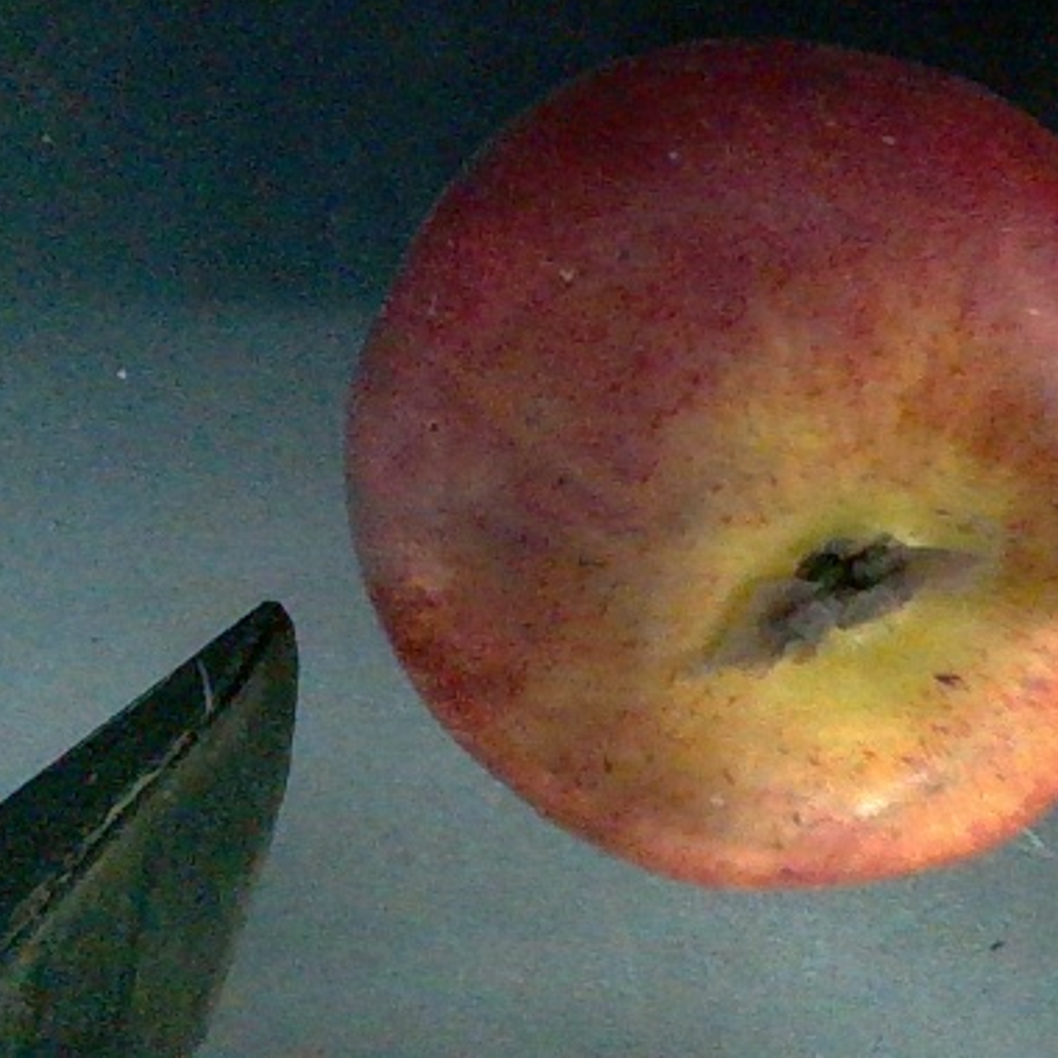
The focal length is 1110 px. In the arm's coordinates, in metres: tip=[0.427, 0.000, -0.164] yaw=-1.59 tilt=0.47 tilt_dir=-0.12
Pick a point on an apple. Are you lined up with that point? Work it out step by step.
Apple: pixel (786, 463)
Spot straight below the gripper: (747, 651)
Error right in the image ~ -0.001 m
Error up in the image ~ 0.019 m
Image right, in the arm's axes = (cos(yaw), sin(yaw)) = (cos(-1.59), sin(-1.59)) = (-0.019, -1.000)
Image up, in the arm's axes = (-sin(yaw), cos(yaw)) = (1.000, -0.019)
Move = error right * image right + error up * image up = -0.001 * (-0.019, -1.000) + 0.019 * (1.000, -0.019) = (0.019, 0.001) m
Goal = tip + move = (0.427, 0.000) + (0.019, 0.001) = (0.446, 0.001) m
Distance to move = sqrt(0.019**2 + 0.001**2) = 0.019 m
Lined up (within 0.02 m)? 0.019 < 0.02, so yes
